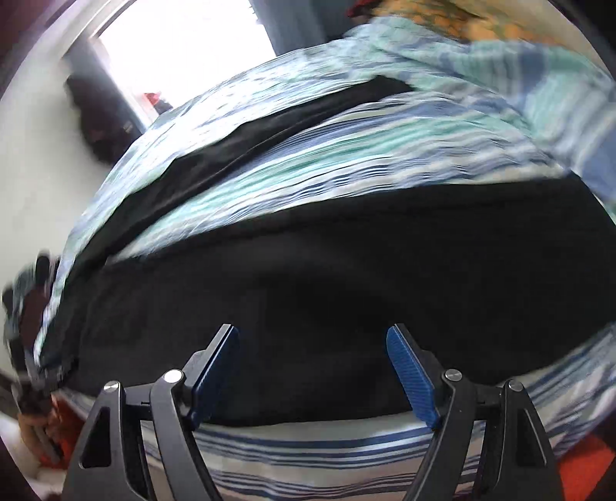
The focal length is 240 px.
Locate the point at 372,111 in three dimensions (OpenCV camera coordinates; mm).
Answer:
(88, -221, 283)

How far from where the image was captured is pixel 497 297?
100 millimetres

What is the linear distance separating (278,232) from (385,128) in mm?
187

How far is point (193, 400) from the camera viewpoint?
6.1 centimetres

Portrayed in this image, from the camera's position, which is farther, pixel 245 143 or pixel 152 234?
pixel 245 143

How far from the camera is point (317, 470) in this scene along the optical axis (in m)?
0.09

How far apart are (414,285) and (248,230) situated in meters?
0.14

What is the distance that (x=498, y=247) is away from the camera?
0.11 meters

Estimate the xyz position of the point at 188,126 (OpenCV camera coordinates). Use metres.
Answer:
(-0.459, -0.522, 0.697)

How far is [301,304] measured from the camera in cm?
14.1

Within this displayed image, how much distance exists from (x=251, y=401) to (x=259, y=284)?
0.258 ft

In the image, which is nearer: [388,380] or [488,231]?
[388,380]

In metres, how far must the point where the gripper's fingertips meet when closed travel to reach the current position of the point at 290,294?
0.03

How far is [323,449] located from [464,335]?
3.64 inches

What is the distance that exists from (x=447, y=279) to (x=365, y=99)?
35.4cm

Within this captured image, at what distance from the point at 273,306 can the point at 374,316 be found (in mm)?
64

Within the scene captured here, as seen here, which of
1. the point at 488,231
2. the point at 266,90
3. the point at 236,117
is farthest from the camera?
the point at 266,90

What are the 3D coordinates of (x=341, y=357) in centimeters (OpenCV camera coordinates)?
(1.6, 4.7, 11.5)

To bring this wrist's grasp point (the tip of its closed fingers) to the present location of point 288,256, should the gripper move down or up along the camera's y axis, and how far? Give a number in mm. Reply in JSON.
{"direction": "up", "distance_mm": 42}

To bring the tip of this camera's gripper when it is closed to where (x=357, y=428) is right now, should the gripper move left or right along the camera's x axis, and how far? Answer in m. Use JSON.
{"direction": "right", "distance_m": 0.022}

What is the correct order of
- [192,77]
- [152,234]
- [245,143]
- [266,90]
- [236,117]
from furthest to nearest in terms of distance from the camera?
[192,77] → [266,90] → [236,117] → [245,143] → [152,234]

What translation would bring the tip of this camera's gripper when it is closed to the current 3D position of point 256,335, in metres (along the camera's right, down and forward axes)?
(-0.035, 0.007, 0.013)

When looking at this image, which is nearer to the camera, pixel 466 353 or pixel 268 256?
pixel 466 353

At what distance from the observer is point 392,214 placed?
15.2cm

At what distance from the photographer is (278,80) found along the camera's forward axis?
0.67 metres

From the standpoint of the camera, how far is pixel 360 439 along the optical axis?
0.302ft

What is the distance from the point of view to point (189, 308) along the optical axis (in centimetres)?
17.8
